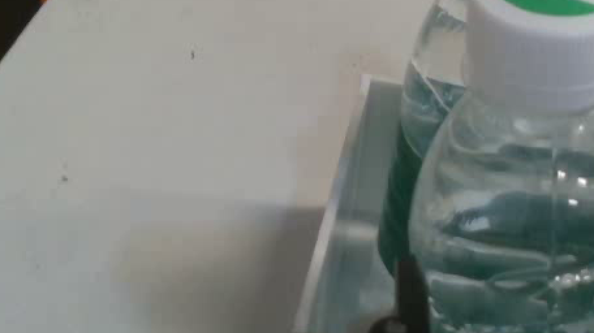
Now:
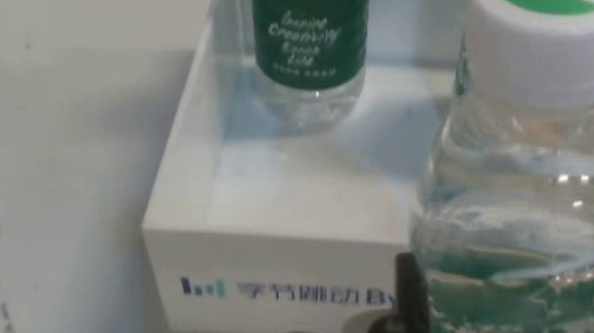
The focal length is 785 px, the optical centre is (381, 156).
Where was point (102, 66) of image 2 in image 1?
[157, 219]
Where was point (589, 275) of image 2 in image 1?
moved
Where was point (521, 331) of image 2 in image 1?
moved
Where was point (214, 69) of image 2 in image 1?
[325, 272]
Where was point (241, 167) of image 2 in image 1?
out of view
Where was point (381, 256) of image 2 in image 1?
out of view
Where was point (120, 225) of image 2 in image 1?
out of view
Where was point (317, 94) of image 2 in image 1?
hidden
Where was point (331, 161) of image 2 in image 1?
out of view
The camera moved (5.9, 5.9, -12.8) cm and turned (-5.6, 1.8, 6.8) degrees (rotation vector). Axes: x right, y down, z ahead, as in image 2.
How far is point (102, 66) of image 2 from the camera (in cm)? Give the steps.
Match in image 1: (157, 219)
Lens distortion: small
Corrected for the turn = (157, 219) rotated by (5.6, -1.8, -6.8) degrees = (136, 170)
Disparity in y = 170 - 66 = 104 px
Pixels from centre = 170 - 156 = 14 px
Depth = (focal length * move down - pixels from centre * move ahead) / disparity = (785 * 5.9 - 14 * (-12.8)) / 104 = (4631.5 - (-179.2)) / 104 = 4810.7 / 104 = 46.3 cm
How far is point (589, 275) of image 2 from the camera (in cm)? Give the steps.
Match in image 1: it moved, so can't triangulate
Depth by eye: about 15.6 cm
